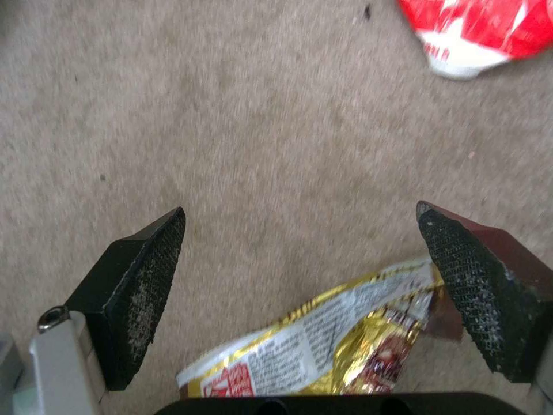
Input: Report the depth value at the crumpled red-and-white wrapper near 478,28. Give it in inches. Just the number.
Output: 9.3
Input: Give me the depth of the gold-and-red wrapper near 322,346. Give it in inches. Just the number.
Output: 8.3
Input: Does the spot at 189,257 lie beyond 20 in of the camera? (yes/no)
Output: no
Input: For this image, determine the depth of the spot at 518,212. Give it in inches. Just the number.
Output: 8.7
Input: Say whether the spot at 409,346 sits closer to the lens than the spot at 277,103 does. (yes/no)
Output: yes
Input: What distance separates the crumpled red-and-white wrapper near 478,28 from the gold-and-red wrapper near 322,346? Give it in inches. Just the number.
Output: 9.4
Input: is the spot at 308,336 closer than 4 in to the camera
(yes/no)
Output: no
